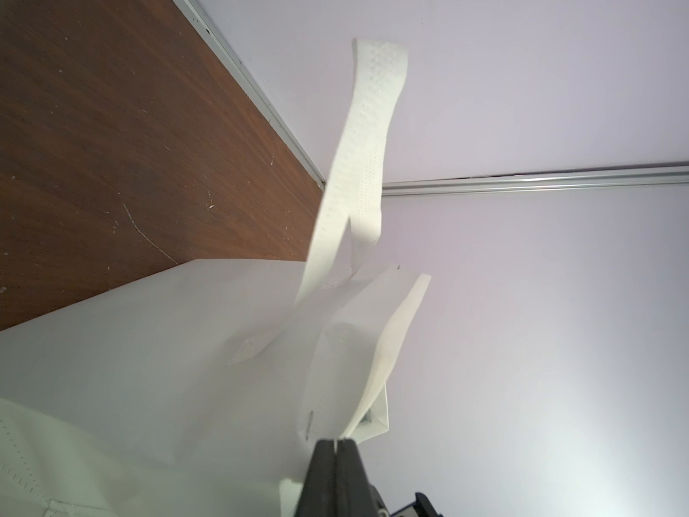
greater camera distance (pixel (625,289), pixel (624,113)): pixel (625,289)
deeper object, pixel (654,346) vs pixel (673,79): pixel (654,346)
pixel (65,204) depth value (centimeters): 24
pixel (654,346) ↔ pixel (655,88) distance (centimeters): 46
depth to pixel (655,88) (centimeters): 47
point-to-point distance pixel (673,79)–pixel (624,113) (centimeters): 7
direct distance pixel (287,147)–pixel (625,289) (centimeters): 78
